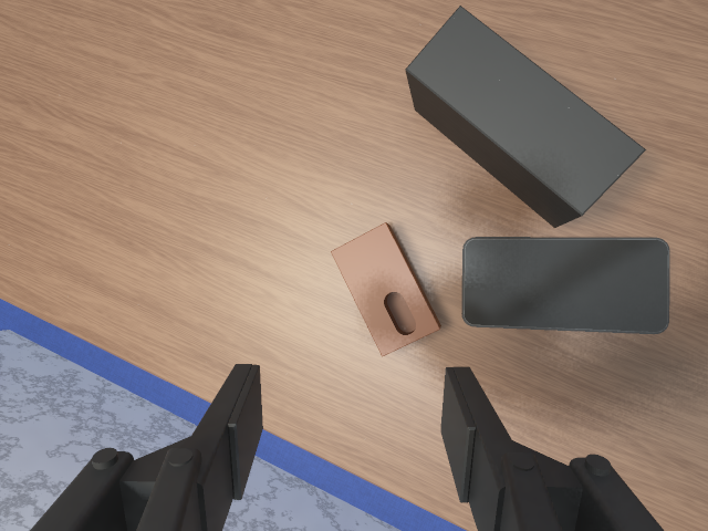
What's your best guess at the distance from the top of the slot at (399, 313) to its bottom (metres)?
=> 0.018 m
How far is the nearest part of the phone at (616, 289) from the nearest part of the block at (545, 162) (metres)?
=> 0.007 m
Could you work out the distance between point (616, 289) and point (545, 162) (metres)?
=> 0.121 m
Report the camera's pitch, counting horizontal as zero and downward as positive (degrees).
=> 78°
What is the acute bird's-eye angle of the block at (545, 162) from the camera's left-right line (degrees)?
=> 43°
